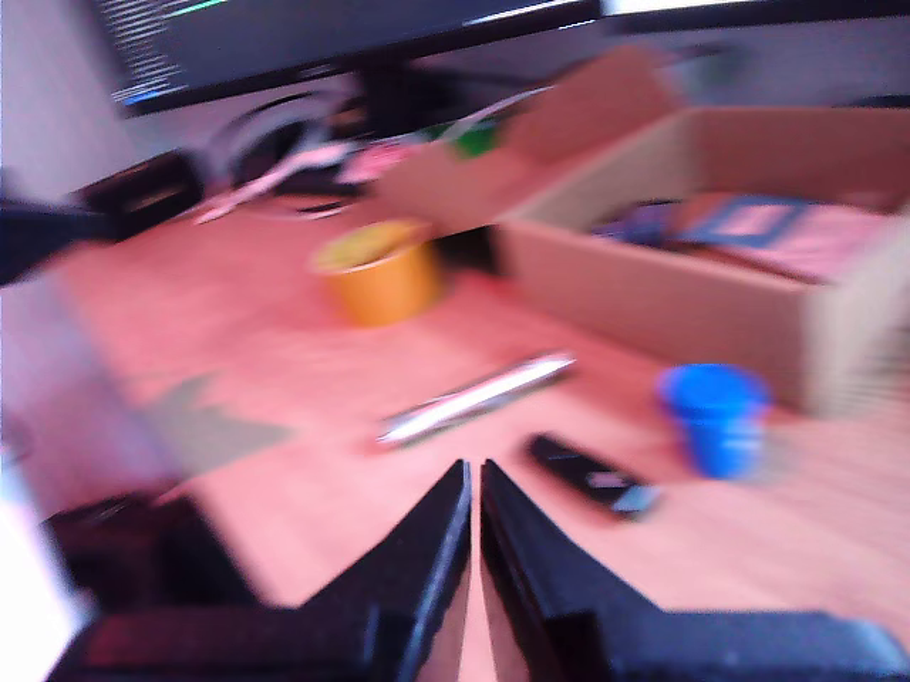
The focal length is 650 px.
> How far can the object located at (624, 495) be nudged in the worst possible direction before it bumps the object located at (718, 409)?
0.019 m
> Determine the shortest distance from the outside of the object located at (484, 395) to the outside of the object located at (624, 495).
0.045 m
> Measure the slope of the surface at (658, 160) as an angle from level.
89°
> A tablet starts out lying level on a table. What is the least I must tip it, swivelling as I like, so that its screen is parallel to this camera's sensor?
59°
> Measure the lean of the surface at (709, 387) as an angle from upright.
88°
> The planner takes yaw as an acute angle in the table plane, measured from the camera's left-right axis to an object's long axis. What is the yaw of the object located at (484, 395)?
18°
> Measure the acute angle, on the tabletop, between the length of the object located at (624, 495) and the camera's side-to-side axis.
49°
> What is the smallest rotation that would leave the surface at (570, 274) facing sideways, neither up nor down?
2°
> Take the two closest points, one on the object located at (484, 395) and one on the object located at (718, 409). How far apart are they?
0.088 m
